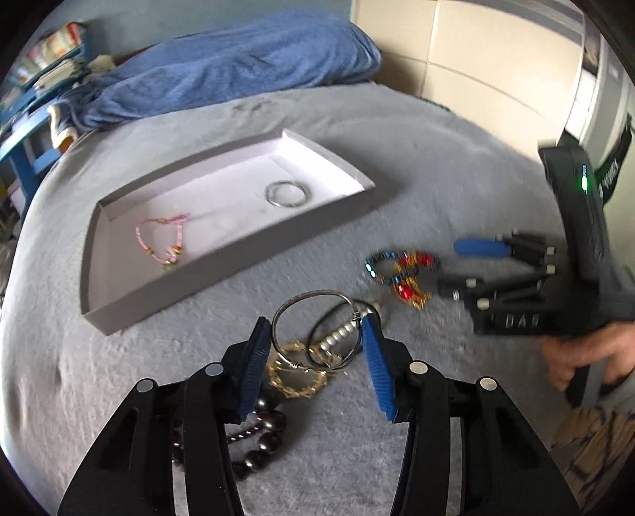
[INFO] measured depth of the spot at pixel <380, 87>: 819 millimetres
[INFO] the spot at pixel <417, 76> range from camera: 1137 millimetres
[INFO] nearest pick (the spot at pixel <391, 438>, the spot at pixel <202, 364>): the spot at pixel <391, 438>
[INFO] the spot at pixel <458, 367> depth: 149 millimetres
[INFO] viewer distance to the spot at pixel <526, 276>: 112 millimetres
